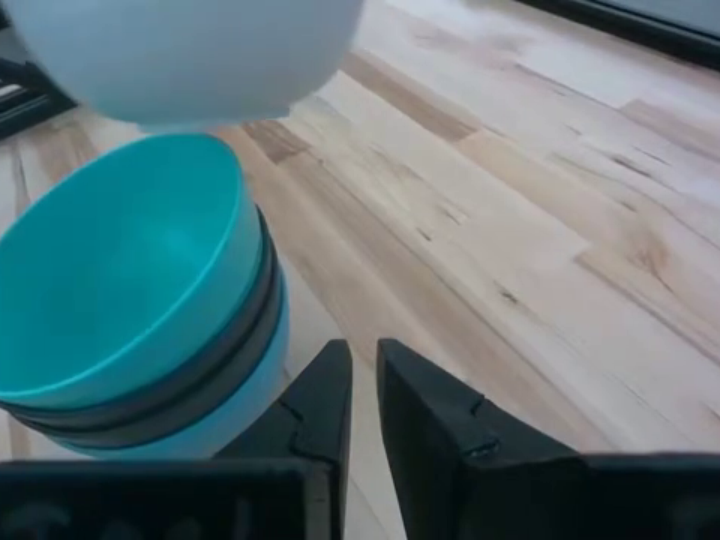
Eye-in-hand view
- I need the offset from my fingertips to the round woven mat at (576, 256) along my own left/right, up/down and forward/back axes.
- no round woven mat visible
